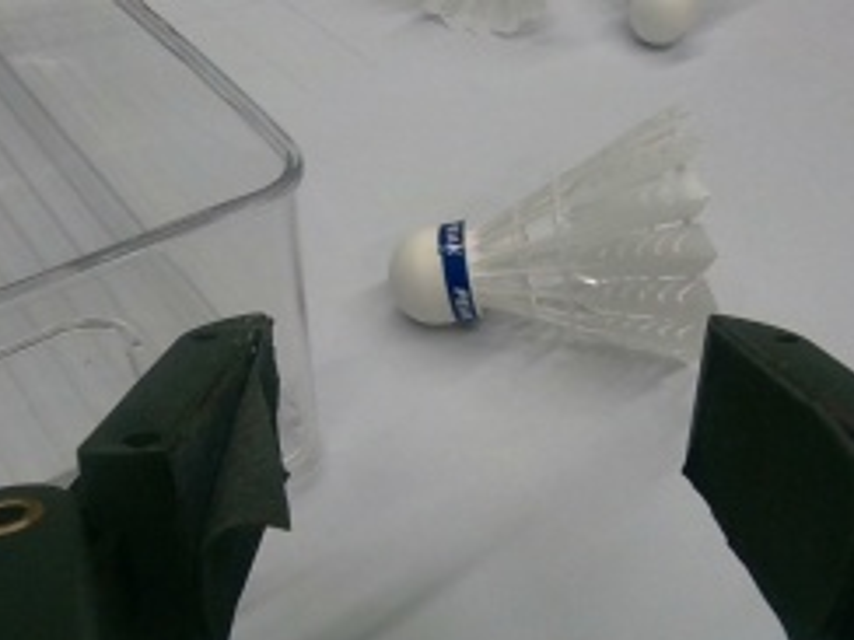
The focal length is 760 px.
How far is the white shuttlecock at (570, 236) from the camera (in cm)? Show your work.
True size ≈ 7.2 cm
Edges: (411, 236), (705, 236)
Size in pixels = 705 - 411 = 294 px
Distance = focal length × true size / size in pixels = 760 × 7.2 / 294 = 18.6 cm
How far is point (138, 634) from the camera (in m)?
0.08
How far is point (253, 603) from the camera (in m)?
0.16
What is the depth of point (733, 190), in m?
0.26
